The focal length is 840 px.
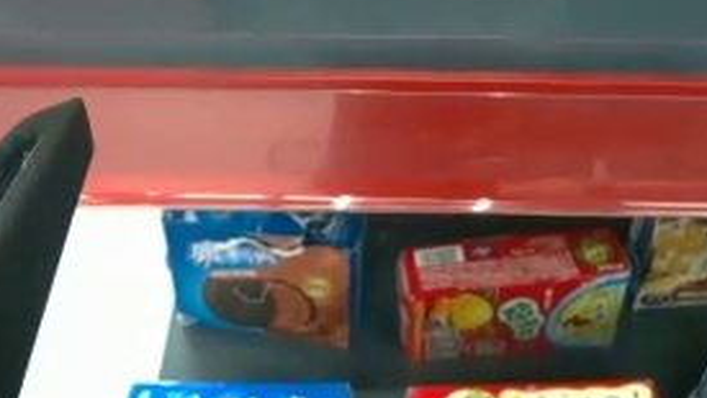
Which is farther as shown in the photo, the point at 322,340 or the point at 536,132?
the point at 322,340

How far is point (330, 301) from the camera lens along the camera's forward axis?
0.56 meters

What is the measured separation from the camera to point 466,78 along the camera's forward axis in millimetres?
220

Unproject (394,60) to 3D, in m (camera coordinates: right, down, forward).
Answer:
(0.011, -0.037, 0.226)

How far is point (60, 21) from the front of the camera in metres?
0.23

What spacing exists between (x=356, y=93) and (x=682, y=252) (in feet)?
1.34

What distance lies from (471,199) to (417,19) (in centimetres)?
5.2

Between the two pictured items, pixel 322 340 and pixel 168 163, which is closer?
pixel 168 163

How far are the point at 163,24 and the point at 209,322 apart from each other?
1.266 ft

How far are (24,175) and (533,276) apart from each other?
452 millimetres

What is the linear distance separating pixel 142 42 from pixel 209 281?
0.35 m

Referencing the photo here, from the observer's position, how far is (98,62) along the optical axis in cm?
23.1

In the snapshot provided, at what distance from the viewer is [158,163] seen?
23.6 cm

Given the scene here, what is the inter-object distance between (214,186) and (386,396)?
0.35 m

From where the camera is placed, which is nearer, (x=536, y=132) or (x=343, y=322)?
(x=536, y=132)

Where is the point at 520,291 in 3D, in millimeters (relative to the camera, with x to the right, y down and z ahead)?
(105, 58, 531)

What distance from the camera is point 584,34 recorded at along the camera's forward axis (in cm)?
22.3

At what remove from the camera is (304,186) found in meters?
0.24

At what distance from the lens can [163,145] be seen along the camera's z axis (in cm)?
23.3

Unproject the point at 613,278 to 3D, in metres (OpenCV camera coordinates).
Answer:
(0.162, 0.050, 0.528)

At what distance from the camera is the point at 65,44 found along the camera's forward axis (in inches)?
9.03
